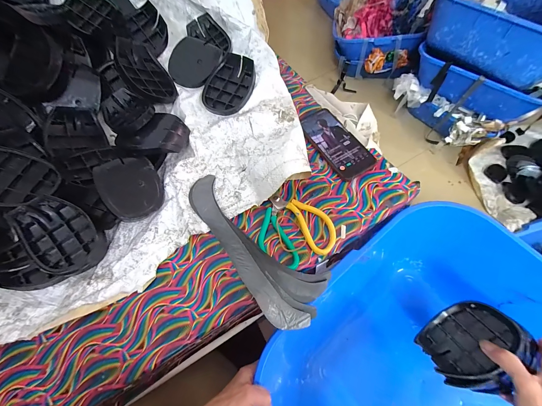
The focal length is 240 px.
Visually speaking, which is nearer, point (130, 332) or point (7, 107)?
point (130, 332)

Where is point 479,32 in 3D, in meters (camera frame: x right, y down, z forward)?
(0.877, -0.715, 1.002)

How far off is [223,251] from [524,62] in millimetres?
1360

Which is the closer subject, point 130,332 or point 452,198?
point 130,332

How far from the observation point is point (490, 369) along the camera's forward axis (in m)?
0.339

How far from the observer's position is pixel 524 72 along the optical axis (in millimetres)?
960

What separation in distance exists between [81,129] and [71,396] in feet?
1.414

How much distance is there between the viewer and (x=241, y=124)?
1.549 ft

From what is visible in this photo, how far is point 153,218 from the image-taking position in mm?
403

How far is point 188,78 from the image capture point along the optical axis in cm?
50.5

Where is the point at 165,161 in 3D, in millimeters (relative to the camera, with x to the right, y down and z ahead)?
(-205, -81, 465)

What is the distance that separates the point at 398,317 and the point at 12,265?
71.4cm

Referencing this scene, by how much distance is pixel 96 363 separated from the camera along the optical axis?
32.7 centimetres

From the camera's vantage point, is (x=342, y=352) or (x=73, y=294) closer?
(x=73, y=294)

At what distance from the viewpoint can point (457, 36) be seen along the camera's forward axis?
41.89 inches

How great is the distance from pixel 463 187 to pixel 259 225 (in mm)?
1261

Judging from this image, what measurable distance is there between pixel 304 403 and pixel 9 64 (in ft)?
2.725

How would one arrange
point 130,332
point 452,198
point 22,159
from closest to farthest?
point 130,332
point 22,159
point 452,198

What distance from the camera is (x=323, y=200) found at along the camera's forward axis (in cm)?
41.8

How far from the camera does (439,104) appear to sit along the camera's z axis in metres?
1.234

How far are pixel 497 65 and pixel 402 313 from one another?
1158mm

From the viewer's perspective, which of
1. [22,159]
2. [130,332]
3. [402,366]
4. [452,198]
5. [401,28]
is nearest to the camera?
[130,332]

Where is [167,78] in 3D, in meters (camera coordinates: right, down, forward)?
(-0.219, -0.263, 0.505)
